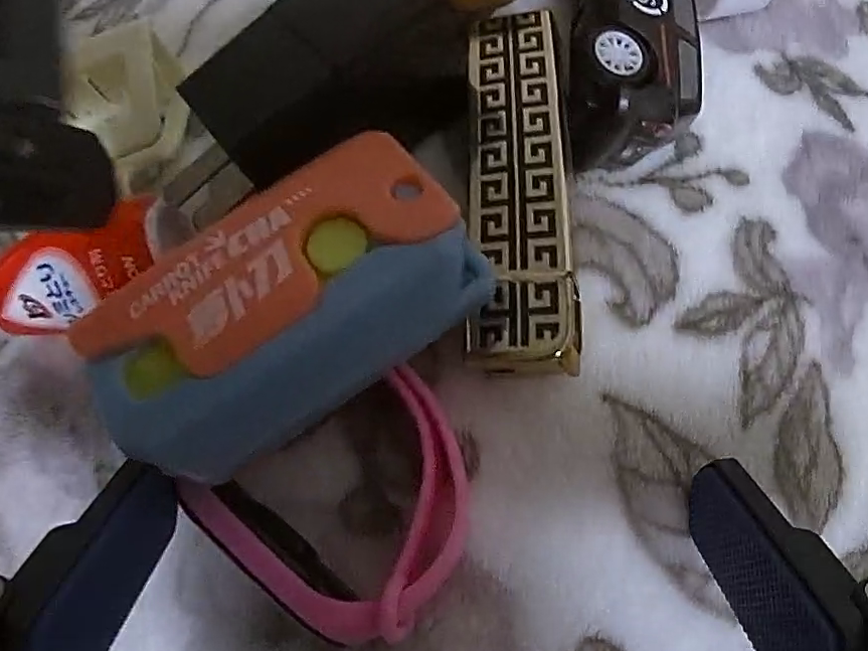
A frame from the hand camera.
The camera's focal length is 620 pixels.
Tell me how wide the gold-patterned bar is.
1.9 cm.
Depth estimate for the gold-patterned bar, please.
10.8 cm.
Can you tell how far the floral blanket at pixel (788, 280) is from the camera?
12.1 cm.
